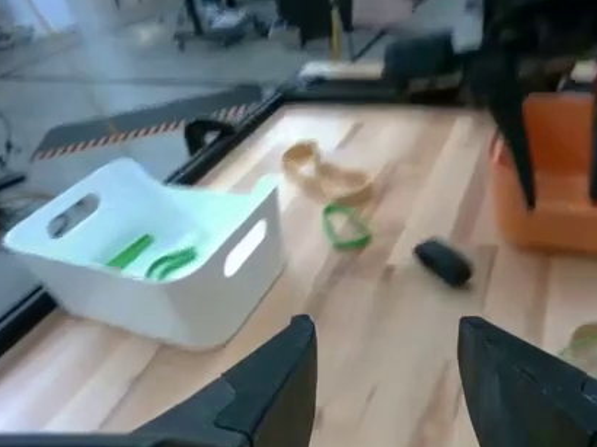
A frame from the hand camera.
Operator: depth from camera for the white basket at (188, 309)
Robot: Approximately 32.3 cm.
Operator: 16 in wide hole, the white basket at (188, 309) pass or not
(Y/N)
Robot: Y
